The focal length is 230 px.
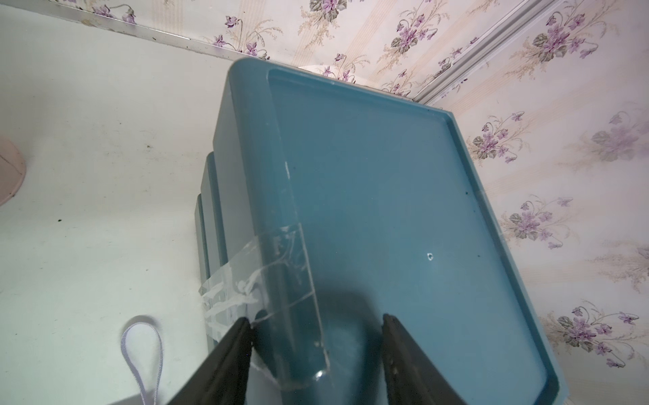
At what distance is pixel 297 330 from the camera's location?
76 mm

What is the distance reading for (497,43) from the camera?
1.861 feet

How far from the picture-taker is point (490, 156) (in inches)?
24.39

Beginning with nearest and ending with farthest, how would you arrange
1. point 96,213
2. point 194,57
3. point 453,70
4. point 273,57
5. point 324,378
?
point 324,378
point 96,213
point 194,57
point 273,57
point 453,70

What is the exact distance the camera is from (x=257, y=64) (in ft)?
0.341

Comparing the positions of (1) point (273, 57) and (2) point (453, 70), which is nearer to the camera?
(1) point (273, 57)

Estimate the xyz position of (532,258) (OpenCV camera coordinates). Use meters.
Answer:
(0.530, 0.137, 0.568)

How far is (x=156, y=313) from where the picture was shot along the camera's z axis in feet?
0.762

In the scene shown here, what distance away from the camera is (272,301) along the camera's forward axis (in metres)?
0.079

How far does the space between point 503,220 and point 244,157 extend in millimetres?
736

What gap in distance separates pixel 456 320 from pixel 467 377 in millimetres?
24

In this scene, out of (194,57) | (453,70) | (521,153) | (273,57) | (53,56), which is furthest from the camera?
(453,70)

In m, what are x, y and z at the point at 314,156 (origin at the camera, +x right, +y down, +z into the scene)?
(-0.003, -0.019, 0.108)

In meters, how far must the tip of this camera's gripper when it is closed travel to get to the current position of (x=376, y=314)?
0.024

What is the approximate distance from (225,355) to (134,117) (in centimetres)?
32.2

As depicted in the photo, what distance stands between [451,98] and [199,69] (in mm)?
676

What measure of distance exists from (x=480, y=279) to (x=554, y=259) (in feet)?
1.963

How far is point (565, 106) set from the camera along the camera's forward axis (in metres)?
0.504

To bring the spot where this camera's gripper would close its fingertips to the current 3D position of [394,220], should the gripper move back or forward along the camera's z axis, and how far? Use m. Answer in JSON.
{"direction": "forward", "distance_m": 0.030}

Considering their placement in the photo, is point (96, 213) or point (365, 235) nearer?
point (365, 235)

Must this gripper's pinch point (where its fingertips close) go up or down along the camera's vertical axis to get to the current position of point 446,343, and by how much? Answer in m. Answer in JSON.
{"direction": "down", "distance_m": 0.017}

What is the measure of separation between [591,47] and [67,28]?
892mm

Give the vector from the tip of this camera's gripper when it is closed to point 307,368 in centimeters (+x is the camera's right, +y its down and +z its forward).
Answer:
(-0.4, 0.1, -2.1)

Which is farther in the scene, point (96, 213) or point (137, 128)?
point (137, 128)

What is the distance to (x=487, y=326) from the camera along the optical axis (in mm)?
139

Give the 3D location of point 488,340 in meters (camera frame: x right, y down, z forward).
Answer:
(0.100, 0.079, 0.135)

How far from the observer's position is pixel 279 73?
110 millimetres
